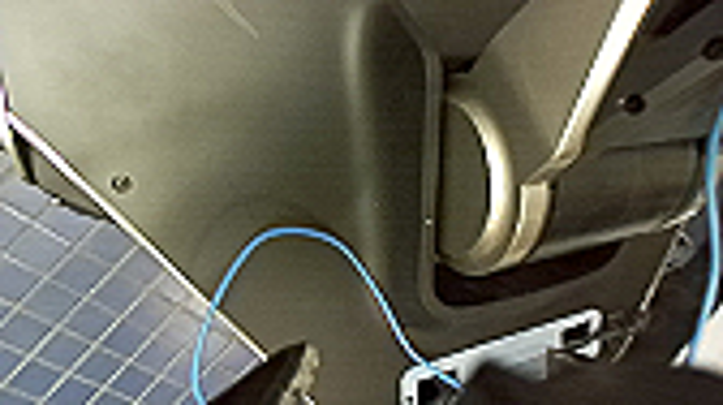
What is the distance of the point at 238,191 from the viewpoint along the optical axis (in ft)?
0.787

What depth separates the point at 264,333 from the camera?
0.854 ft

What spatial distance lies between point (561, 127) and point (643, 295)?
329 mm

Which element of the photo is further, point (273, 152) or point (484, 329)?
point (484, 329)

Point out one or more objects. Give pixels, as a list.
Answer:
- thin blue cable [286,234]

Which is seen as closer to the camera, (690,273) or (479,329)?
(479,329)

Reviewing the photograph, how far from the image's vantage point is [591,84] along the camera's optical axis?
171mm

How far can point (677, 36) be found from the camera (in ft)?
0.507

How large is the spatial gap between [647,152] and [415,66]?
0.474 feet

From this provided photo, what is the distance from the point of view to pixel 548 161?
0.612 feet

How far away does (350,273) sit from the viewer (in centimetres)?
27.5

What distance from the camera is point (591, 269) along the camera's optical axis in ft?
1.098

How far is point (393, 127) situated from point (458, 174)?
1.99 inches

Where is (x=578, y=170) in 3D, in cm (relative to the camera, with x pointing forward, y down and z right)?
(20.5, -2.3, 11.8)

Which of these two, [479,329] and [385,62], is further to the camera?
[479,329]

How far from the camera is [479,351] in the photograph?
333 mm

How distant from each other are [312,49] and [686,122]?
0.680 feet

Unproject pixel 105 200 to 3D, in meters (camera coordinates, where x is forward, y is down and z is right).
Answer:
(0.213, -0.007, -0.139)
